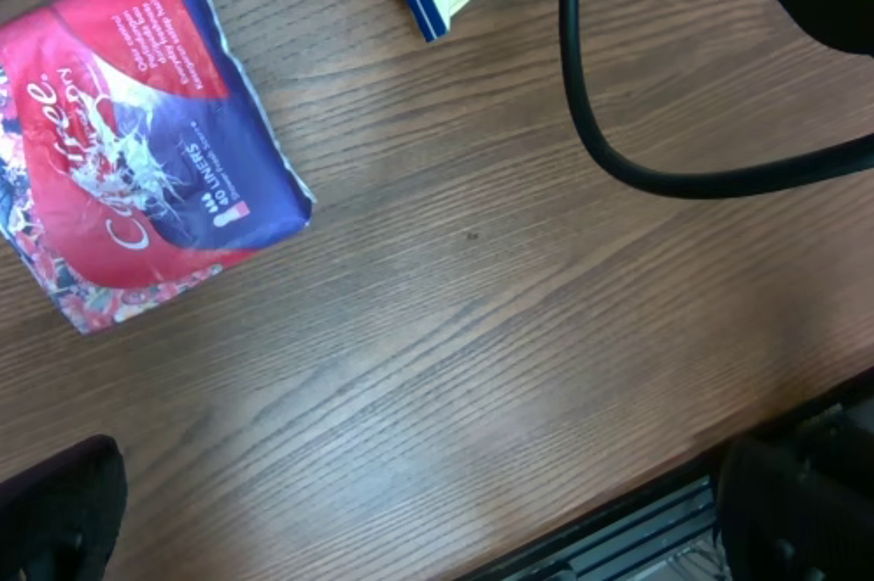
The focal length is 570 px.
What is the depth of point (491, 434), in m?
0.394
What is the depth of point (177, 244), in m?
0.253
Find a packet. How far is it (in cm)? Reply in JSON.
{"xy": [91, 114], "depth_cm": 23.0}
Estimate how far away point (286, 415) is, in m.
0.351
